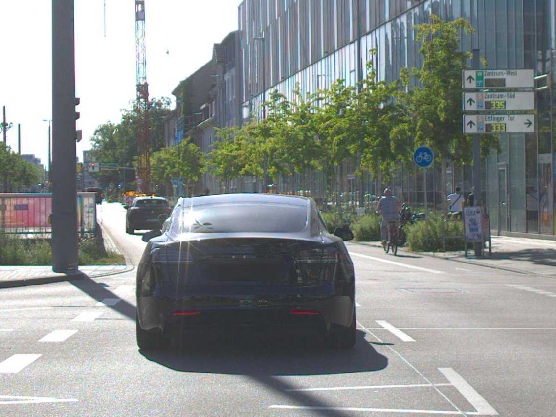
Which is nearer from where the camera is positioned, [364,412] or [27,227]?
[364,412]

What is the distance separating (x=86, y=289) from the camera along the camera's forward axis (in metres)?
25.3

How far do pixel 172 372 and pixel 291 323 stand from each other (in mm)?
1109

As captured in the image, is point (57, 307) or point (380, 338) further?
point (57, 307)

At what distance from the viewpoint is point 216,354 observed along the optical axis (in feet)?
49.3

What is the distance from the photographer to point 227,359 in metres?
14.6

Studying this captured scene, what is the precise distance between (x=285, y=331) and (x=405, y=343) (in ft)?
8.44

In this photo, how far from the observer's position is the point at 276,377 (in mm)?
13098

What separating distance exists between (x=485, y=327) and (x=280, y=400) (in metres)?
7.26

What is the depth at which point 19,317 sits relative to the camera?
19.9 m

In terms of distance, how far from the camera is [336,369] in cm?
1362

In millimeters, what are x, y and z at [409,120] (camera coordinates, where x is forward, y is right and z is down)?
(57238, 4489, -2961)

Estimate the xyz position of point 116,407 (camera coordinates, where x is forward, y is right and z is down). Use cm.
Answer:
(1128, -109, 133)

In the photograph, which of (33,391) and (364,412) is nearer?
(364,412)

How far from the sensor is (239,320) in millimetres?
13914

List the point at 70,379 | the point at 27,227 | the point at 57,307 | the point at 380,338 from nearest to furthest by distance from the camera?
1. the point at 70,379
2. the point at 380,338
3. the point at 57,307
4. the point at 27,227

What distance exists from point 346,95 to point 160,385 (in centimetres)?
5550

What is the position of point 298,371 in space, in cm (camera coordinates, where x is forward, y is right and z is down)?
(1355, 17, 131)

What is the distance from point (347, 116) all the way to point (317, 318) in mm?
53198

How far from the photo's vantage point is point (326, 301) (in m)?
14.1

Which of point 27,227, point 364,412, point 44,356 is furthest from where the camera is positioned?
point 27,227

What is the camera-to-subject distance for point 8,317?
782 inches

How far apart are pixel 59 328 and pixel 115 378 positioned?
5.27 metres
